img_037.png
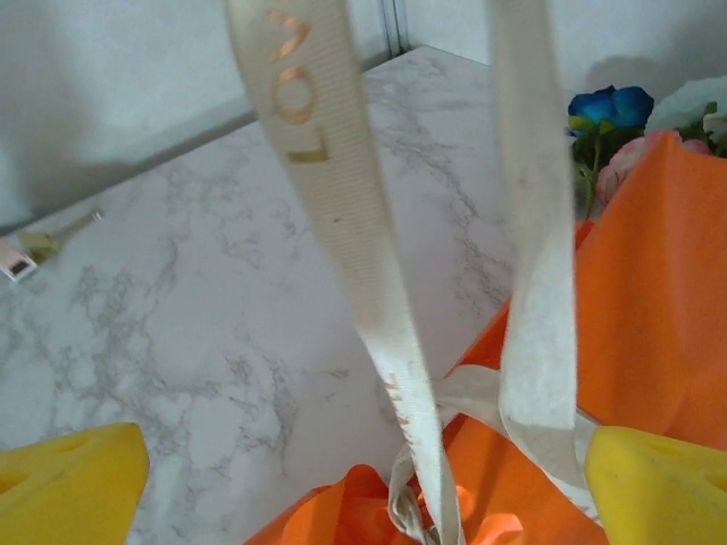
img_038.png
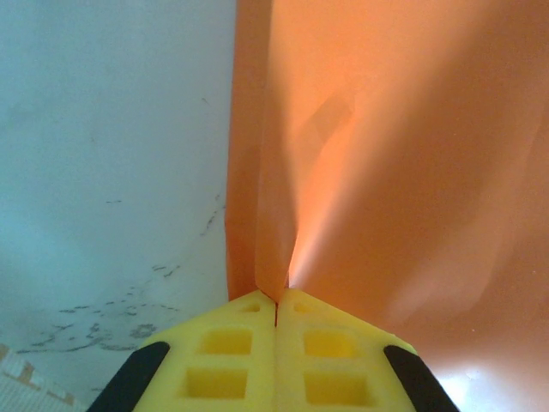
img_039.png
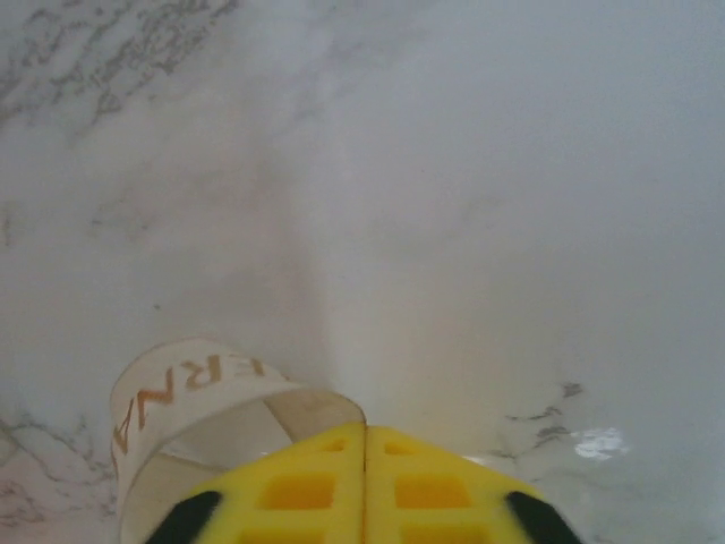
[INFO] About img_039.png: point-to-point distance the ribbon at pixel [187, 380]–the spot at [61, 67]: 6.8 centimetres
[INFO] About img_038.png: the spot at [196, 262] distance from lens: 8.4 centimetres
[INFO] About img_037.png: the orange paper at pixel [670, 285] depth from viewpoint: 19.1 centimetres
